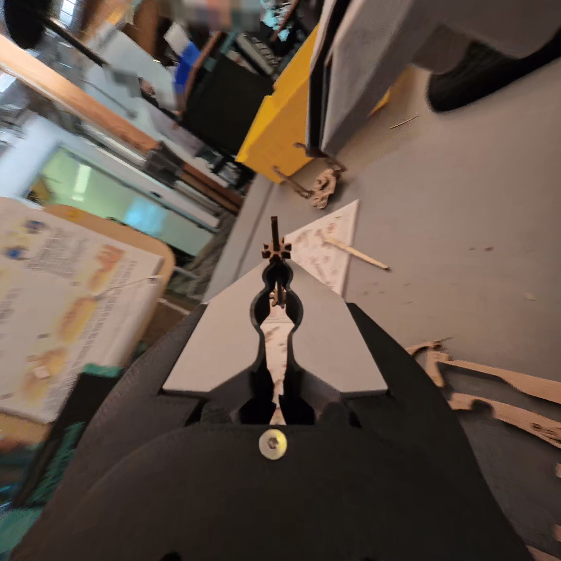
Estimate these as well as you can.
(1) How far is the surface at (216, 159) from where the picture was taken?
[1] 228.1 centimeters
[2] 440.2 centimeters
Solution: 1
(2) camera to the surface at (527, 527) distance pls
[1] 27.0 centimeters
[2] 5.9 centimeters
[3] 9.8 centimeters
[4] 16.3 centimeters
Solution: 3
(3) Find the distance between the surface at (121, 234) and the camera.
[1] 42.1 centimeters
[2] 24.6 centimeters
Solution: 1
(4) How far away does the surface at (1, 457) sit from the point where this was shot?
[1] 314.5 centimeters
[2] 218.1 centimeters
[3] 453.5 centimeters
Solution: 1
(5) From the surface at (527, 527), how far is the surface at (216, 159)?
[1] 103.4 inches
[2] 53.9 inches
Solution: 1
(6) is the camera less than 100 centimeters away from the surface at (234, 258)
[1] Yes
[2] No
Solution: 1
